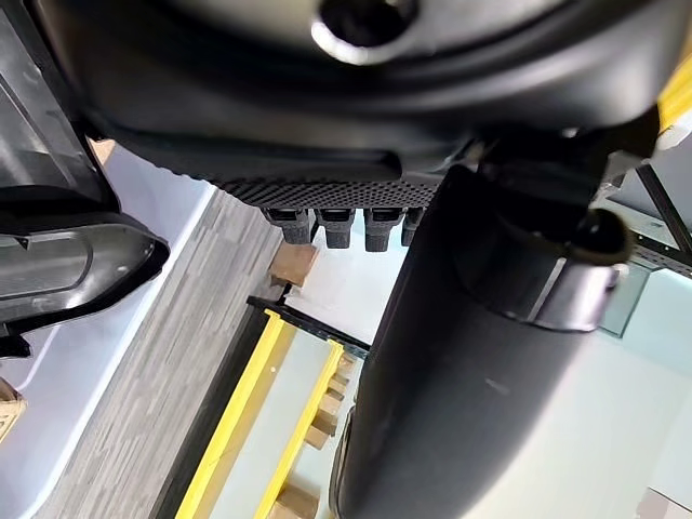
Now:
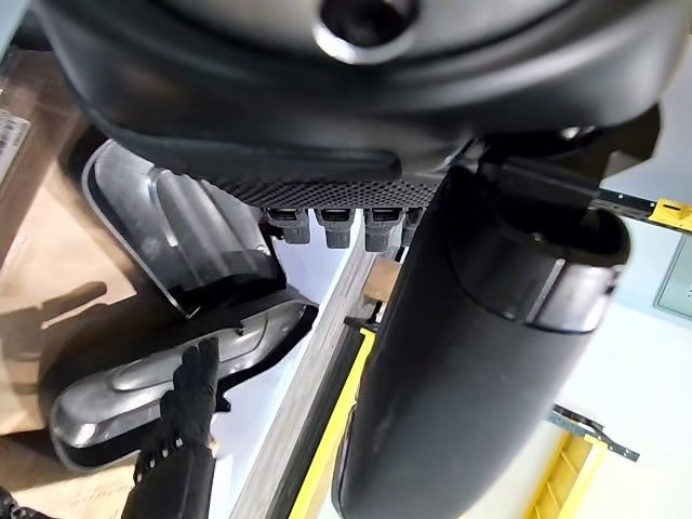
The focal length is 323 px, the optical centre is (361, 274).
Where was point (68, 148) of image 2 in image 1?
out of view
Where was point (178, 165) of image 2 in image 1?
on the gripper
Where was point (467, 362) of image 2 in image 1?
on the gripper
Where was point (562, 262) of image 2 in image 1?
on the gripper
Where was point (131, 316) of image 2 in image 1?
out of view
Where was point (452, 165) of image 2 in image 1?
on the gripper
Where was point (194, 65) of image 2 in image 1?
on the gripper
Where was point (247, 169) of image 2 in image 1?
on the gripper
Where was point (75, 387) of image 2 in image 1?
out of view
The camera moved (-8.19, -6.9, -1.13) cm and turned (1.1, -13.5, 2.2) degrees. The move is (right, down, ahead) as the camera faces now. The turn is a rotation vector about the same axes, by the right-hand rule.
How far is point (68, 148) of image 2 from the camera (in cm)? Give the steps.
Match in image 1: out of view, so can't triangulate
Depth ≈ 23.9 cm
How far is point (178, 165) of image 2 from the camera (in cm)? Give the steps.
Match in image 1: it moves with the camera, so can't triangulate
Depth ≈ 6.9 cm
